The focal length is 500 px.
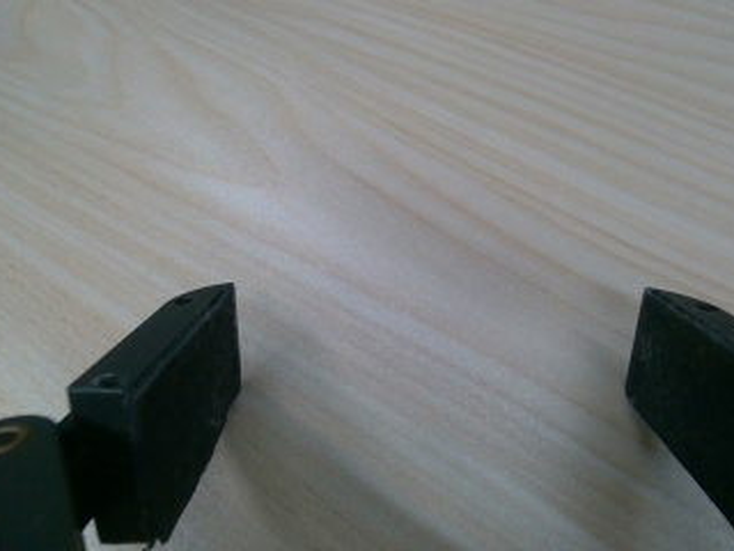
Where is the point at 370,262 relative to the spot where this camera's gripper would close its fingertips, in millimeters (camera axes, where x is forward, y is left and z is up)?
(7, 12, 9)

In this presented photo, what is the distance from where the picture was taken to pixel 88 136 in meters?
0.140

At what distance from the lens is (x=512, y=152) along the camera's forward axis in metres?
0.134

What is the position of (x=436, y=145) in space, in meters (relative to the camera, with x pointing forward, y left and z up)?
(0.136, -0.019, 0.035)

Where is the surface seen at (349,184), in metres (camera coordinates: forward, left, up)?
(0.130, 0.004, 0.024)

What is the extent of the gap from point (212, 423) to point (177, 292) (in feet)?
0.144

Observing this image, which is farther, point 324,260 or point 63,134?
point 63,134

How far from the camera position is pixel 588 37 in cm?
15.5

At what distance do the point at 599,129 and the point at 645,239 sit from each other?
0.036 meters

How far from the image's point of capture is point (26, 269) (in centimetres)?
12.0

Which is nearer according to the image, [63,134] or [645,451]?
[645,451]

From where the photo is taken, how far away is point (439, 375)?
0.105m

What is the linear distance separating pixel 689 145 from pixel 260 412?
5.13 inches

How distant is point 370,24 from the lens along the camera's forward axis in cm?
16.1

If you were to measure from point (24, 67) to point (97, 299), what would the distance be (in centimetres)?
8.9

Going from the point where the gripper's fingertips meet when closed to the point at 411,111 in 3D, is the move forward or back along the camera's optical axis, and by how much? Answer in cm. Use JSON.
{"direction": "forward", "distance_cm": 3.0}

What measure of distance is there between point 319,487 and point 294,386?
21 millimetres

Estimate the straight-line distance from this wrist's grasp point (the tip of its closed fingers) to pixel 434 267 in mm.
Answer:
11

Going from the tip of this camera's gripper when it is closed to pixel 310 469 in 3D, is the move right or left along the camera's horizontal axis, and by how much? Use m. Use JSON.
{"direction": "left", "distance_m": 0.024}

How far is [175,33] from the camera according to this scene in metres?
0.161

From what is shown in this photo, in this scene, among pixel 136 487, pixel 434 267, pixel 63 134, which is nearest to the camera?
pixel 136 487

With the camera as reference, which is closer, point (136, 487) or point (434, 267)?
point (136, 487)

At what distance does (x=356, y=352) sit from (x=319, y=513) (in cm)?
3.2

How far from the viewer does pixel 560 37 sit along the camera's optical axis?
15.5 cm

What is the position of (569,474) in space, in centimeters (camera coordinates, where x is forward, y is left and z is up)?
(9.5, -4.0, -3.9)

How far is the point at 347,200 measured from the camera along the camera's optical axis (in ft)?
0.419

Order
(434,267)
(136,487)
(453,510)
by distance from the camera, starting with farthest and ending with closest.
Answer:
(434,267) > (453,510) > (136,487)
